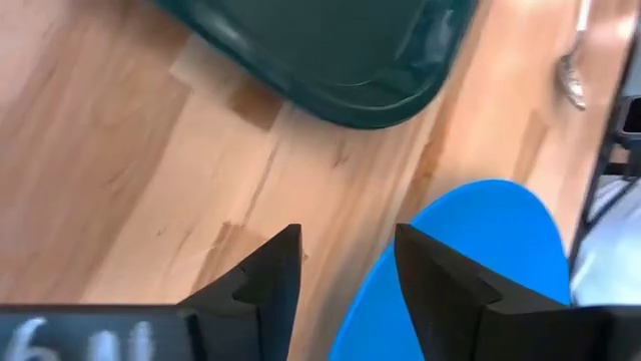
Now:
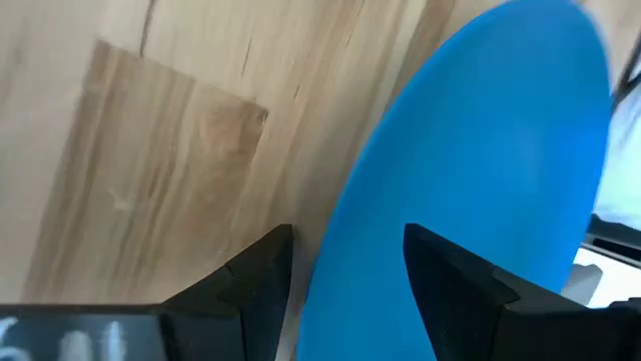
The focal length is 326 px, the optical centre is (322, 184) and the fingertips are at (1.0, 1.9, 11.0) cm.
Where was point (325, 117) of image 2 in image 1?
[342, 257]
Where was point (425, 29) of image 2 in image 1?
[410, 198]
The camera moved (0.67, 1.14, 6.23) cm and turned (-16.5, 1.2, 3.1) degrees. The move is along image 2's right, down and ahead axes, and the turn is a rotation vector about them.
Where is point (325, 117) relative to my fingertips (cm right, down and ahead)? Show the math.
In image 1: (342, 257)
Lens distortion: small
Corrected for the turn = (342, 257) rotated by (16.5, -1.2, -3.1) degrees = (336, 161)
Disparity in y = 161 − 117 = 44 px
Pixels from centre = 161 − 184 = -23 px
Depth = (focal length × move down − pixels from centre × move ahead) / disparity = (326 × 1.14 − (-23) × 6.23) / 44 = (371.64 − (-143.29)) / 44 = 514.93 / 44 = 11.7 cm
Right of the camera = (x − centre x) × depth / focal length = (325 − 322) × 11.7 / 326 = 0.1 cm
Down from the camera = (y − centre y) × depth / focal length = (117 − 184) × 11.7 / 326 = -2.4 cm
From the fingertips = (right, down, depth) − fingertips = (0.1, -2.4, 11.7) − (1.0, 1.9, 11.0) = (-0.9, -4.3, 0.7) cm
Would the fingertips close on that exact spot? no
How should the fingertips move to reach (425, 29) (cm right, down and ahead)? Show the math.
In image 1: (410, 198)
Lens distortion: small
Corrected for the turn = (410, 198) rotated by (16.5, -1.2, -3.1) degrees = (403, 98)
Disparity in y = 98 − 29 = 69 px
Pixels from centre = 98 − 184 = -86 px
Depth = (focal length × move down − pixels from centre × move ahead) / disparity = (326 × 1.14 − (-86) × 6.23) / 69 = (371.64 − (-535.78)) / 69 = 907.42 / 69 = 13.2 cm
Right of the camera = (x − centre x) × depth / focal length = (425 − 322) × 13.2 / 326 = 4.2 cm
Down from the camera = (y − centre y) × depth / focal length = (29 − 184) × 13.2 / 326 = -6.3 cm
From the fingertips = (right, down, depth) − fingertips = (4.2, -6.3, 13.2) − (1.0, 1.9, 11.0) = (3.2, -8.2, 2.2) cm
Would the fingertips close on that exact spot? no
